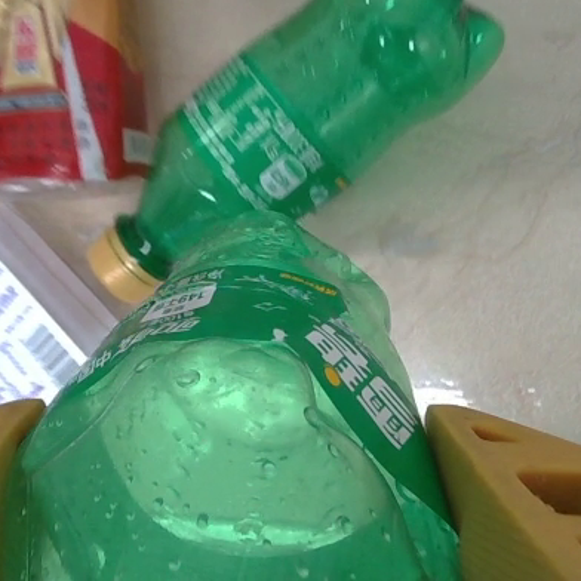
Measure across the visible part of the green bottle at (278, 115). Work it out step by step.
Actual size ≈ 5.5 cm
Edges: (231, 62), (343, 187)
Size in the image = √((343 − 231)² + (187 − 62)²) = 168 px
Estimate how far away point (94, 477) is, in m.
0.069
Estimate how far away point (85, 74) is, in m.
0.203
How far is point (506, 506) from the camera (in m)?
0.063
